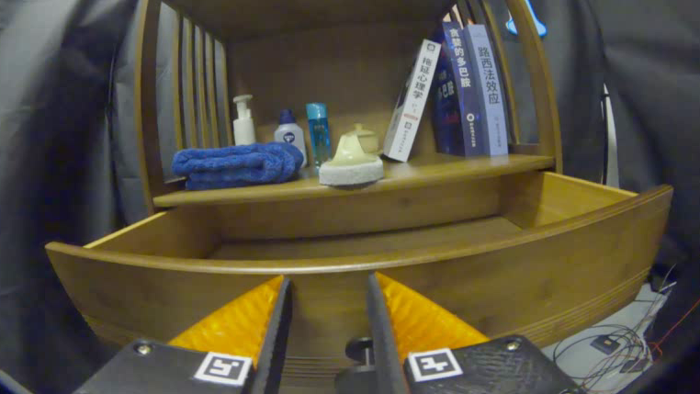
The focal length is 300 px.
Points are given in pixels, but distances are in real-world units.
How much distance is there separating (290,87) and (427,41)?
0.34 meters

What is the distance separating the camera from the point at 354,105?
654 mm

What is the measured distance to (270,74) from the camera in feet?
2.08

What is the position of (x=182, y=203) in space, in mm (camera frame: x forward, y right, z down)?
(346, -215, 14)

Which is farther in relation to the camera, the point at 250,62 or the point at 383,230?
the point at 250,62

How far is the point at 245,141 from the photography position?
0.58 m

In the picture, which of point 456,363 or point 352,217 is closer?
point 456,363

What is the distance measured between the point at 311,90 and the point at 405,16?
0.989ft

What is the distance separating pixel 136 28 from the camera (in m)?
0.57

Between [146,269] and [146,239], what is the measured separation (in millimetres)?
170

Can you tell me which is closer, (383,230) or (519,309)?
(519,309)

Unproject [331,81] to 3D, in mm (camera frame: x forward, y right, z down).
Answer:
(641, -41, -302)

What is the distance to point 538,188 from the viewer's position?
0.35 m

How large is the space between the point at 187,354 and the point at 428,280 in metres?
0.13

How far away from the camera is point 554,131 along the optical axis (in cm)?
32.4

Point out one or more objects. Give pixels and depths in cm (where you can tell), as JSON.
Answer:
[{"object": "wooden drawer", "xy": [508, 282], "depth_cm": 16.0}, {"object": "dark drawer knob", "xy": [358, 354]}, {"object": "small white bottle", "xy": [289, 133], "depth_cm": 59.2}, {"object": "countertop", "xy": [453, 167]}, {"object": "folded blue towel", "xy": [238, 164], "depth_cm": 38.1}, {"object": "white pump bottle", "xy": [243, 121], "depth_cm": 57.5}]

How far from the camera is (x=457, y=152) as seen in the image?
0.52 meters

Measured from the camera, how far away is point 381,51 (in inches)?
24.61
